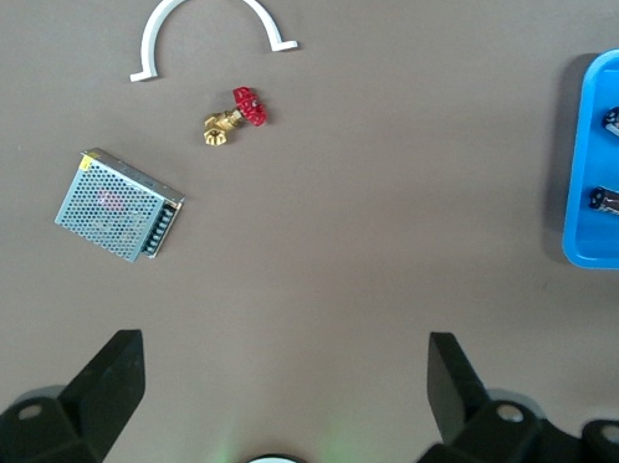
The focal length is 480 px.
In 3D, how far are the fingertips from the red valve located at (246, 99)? Approx. 42 centimeters.
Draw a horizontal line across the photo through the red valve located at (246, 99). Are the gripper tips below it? Yes.
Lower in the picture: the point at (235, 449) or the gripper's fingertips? The point at (235, 449).
